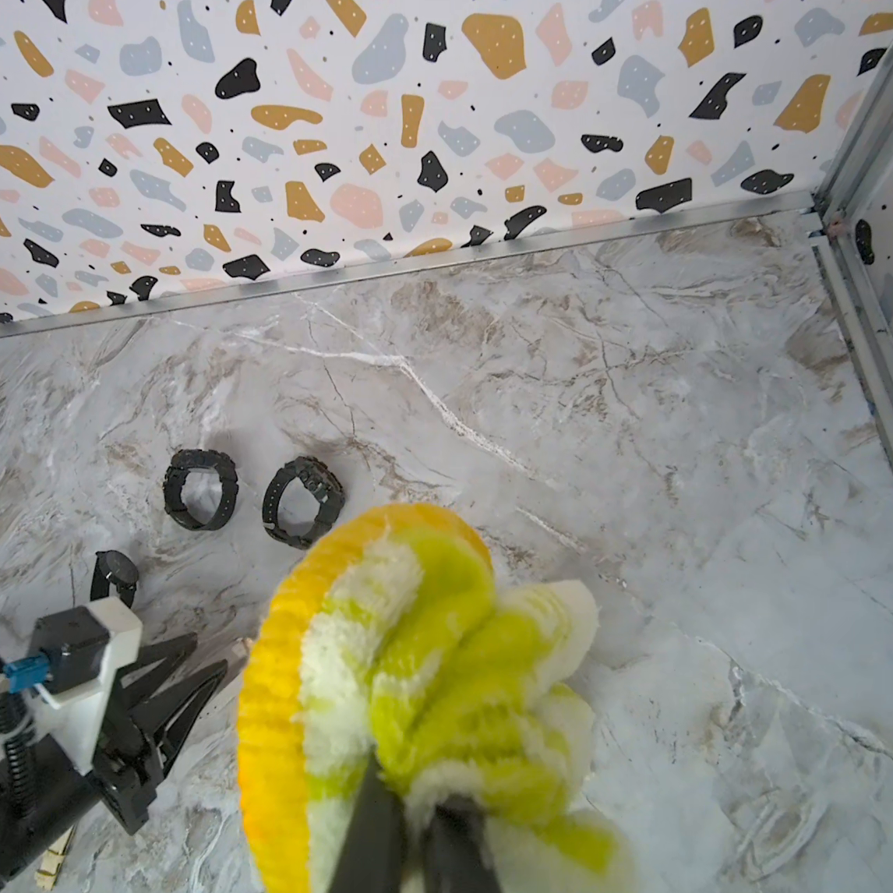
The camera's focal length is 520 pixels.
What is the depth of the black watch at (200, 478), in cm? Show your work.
True size ≈ 8.5 cm
Edge pixels: (198, 530), (202, 449)
Size in pixels = √((202 − 198)² + (530 − 449)²) = 81 px
Depth = focal length × true size / size in pixels = 520 × 8.5 / 81 = 54.6 cm
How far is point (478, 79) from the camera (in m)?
0.471
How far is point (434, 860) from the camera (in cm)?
6.7
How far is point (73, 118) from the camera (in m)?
0.509
